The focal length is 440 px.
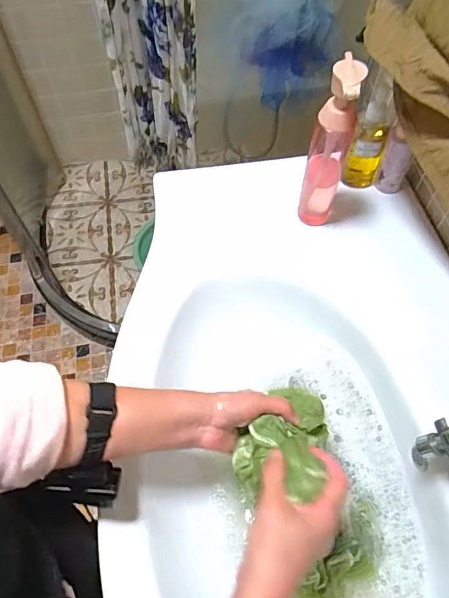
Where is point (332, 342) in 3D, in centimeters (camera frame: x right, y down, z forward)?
(16.5, 6.8, 67.3)

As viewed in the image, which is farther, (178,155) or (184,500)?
(178,155)

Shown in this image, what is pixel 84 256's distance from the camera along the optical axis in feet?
5.788

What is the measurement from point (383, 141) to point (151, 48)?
1.202 feet

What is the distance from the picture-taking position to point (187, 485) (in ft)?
1.829

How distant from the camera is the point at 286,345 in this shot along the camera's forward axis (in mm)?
663

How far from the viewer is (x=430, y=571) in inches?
20.97

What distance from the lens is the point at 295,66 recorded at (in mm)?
807

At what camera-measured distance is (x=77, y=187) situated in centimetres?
201.3

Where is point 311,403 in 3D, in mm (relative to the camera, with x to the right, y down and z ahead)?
(97, 117, 490)

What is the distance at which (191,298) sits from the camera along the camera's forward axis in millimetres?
653

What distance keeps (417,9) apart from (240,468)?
521mm

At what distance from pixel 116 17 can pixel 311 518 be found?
1.993 feet

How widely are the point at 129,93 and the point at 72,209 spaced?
136.5 centimetres

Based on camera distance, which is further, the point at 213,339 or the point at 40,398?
the point at 213,339

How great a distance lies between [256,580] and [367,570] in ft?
0.911

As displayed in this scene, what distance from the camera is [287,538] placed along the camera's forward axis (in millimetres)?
345

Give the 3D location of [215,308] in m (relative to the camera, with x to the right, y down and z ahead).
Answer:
(-0.014, 0.014, 0.659)

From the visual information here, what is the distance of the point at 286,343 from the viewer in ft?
2.178

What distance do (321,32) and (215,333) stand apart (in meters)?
0.532

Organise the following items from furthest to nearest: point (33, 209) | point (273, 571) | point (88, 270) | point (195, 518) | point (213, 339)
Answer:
1. point (33, 209)
2. point (88, 270)
3. point (213, 339)
4. point (195, 518)
5. point (273, 571)

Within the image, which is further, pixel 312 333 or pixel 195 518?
pixel 312 333

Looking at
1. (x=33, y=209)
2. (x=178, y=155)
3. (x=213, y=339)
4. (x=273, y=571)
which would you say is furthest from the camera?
(x=33, y=209)
